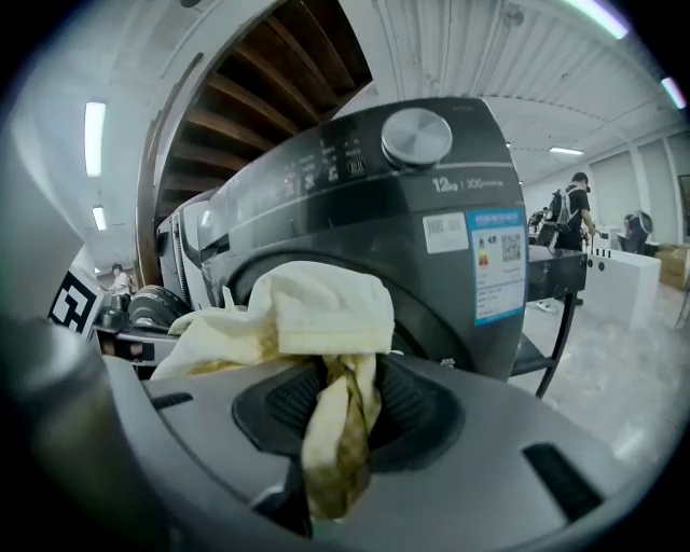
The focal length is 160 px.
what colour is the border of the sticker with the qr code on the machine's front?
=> it's blue.
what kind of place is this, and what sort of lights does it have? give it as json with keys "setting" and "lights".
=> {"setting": "large indoor workspace", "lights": "long white ceiling lights"}
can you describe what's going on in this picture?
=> a gripper is holding a pale, crumpled piece of fabric in front of a front-loading appliance with a big round dial. behind it there's a wooden staircase, and a person with a backpack is standing off to the right. the view is rounded and dark at the corners, like a fisheye lens.
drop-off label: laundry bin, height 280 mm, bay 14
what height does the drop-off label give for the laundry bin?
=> the label gives a height of 280 mm.
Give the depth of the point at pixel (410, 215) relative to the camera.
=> about 14.0 cm
